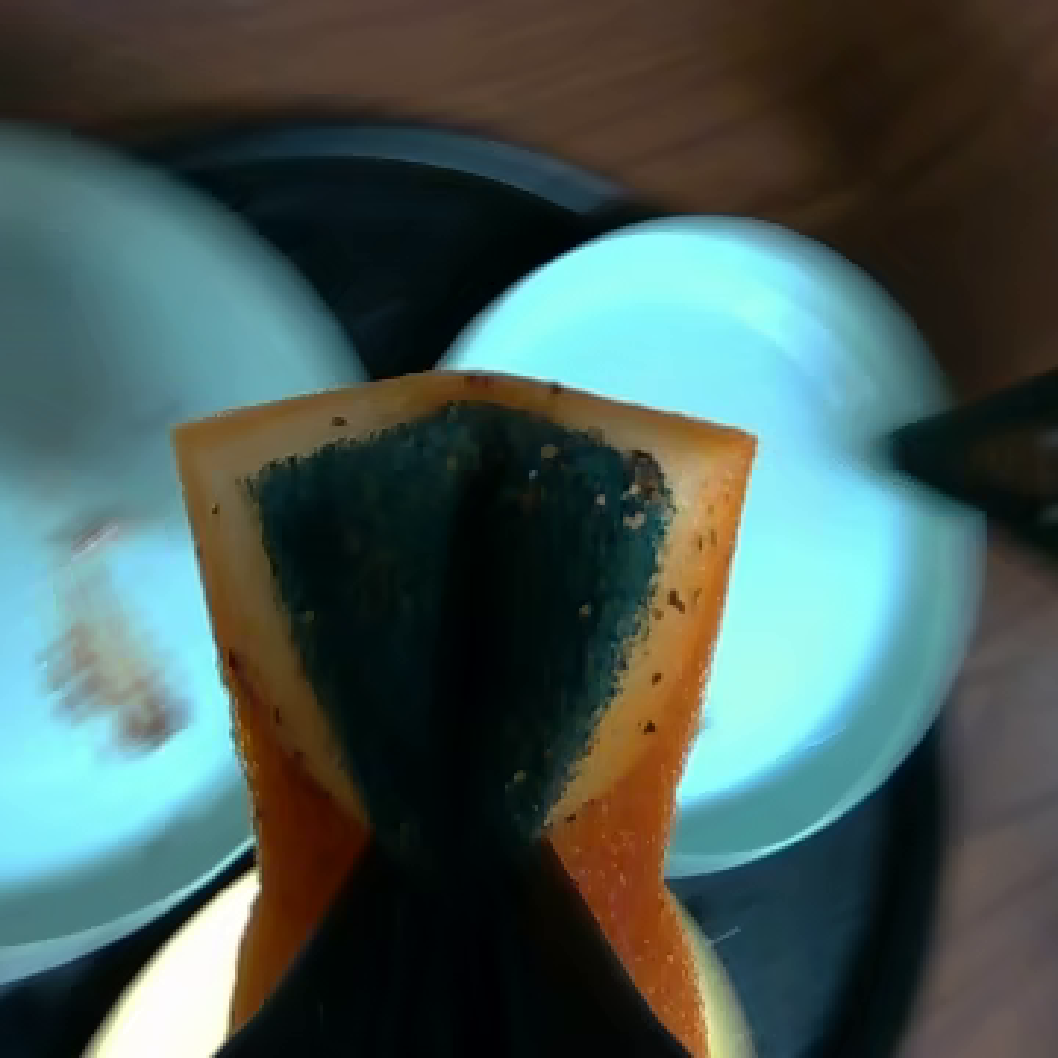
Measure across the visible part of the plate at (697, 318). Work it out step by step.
Real size ≈ 19.8 cm
Edges: (629, 228), (877, 787)
Apparent size = √((877 − 629)² + (787 − 228)²) = 612 px
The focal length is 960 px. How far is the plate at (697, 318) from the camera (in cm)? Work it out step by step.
Distance from the camera = focal length × real size / apparent size = 960 × 19.8 / 612 = 31.1 cm
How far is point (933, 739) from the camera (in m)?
0.334
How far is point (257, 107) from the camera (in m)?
0.279
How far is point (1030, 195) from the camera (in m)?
0.386
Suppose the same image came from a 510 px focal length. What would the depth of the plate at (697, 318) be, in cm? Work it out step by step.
Distance from the camera = focal length × real size / apparent size = 510 × 19.8 / 612 = 16.5 cm
